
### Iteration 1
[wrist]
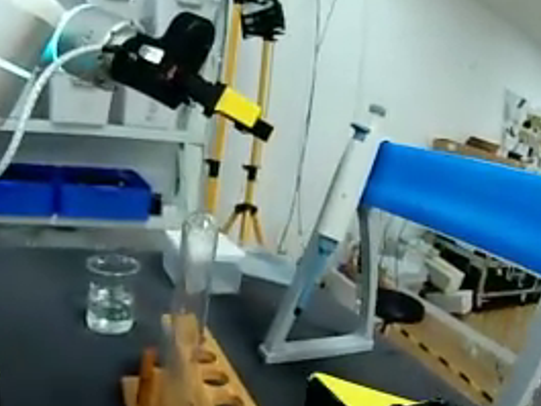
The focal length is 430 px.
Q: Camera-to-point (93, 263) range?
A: 0.47 m.
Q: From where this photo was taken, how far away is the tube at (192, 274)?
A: 0.23 m.
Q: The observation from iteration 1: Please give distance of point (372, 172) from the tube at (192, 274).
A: 0.28 m.
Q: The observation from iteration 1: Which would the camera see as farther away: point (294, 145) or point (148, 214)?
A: Point (294, 145).

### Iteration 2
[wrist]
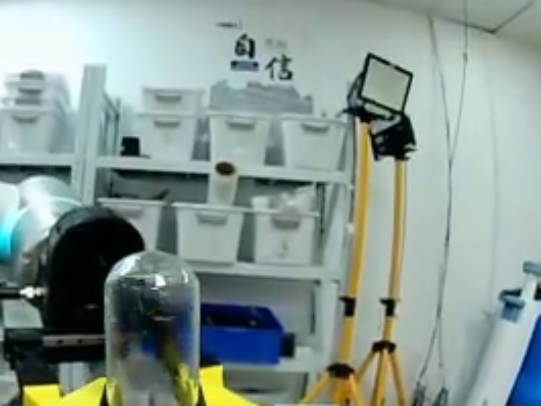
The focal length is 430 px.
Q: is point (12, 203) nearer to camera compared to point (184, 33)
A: Yes.
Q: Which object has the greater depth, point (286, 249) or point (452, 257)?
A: Point (452, 257).

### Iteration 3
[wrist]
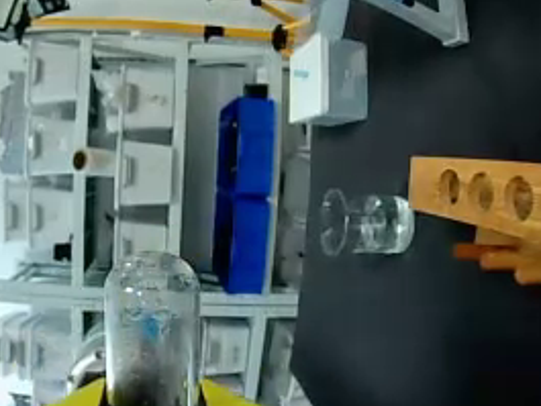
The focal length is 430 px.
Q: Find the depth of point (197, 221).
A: 2.37 m.
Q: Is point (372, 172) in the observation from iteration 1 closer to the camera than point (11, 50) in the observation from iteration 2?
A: Yes.

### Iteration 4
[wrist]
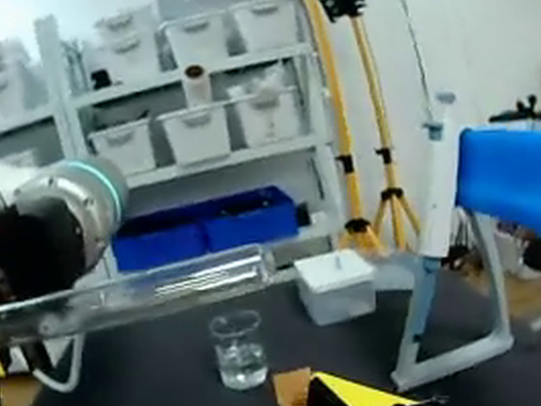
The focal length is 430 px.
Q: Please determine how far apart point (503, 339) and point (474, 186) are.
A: 0.23 m.
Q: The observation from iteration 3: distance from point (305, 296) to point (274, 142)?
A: 1.17 m.

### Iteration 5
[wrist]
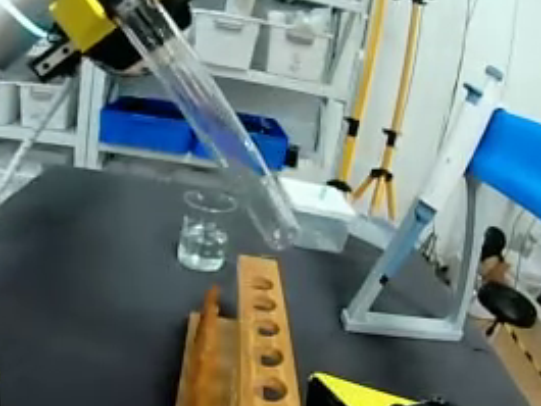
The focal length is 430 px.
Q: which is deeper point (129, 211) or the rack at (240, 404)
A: Point (129, 211).
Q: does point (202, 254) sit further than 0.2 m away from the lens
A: Yes.
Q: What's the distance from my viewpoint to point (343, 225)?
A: 0.64 m.

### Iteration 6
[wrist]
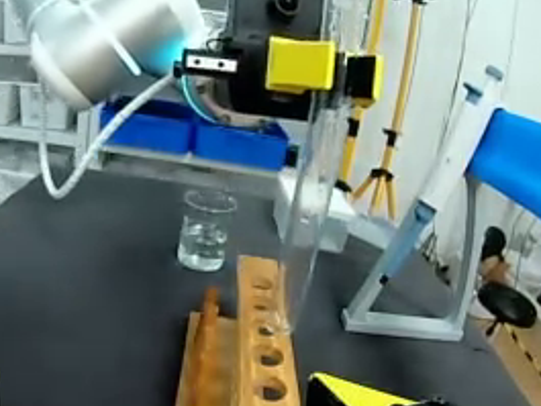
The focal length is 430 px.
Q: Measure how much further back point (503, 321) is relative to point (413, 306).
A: 1.00 m.
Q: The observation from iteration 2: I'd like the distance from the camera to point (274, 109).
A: 2.42 m.
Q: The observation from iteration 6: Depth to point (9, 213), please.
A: 0.53 m.
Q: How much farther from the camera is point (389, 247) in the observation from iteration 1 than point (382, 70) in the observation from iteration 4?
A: 0.68 m.
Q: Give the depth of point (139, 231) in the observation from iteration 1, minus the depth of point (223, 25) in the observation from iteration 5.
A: 0.61 m.
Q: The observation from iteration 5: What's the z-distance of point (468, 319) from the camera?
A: 0.54 m.
